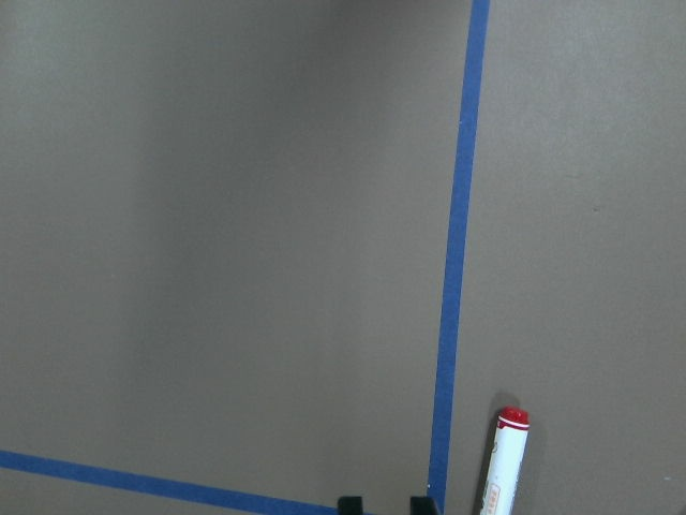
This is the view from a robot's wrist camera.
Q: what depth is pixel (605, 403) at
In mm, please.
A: 265 millimetres
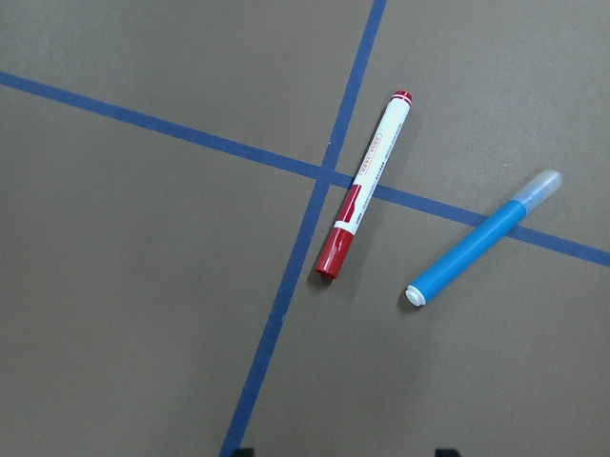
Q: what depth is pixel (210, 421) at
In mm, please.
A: 263 millimetres
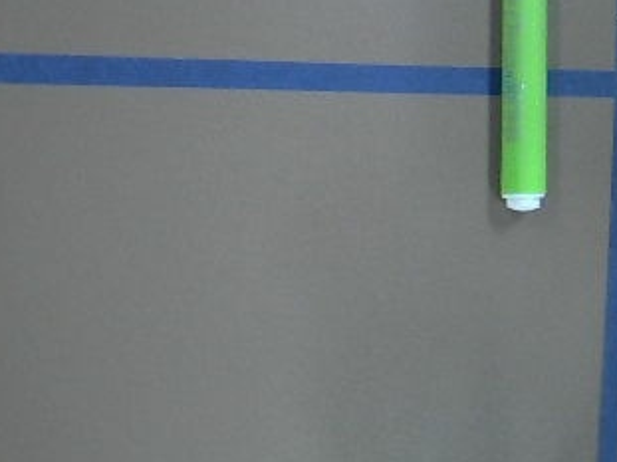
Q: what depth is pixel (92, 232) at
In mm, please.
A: 312 millimetres
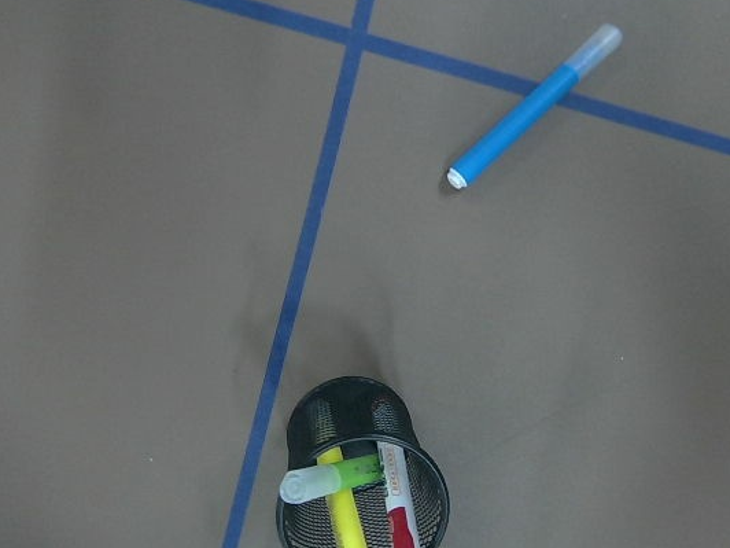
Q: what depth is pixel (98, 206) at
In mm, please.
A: 378 millimetres
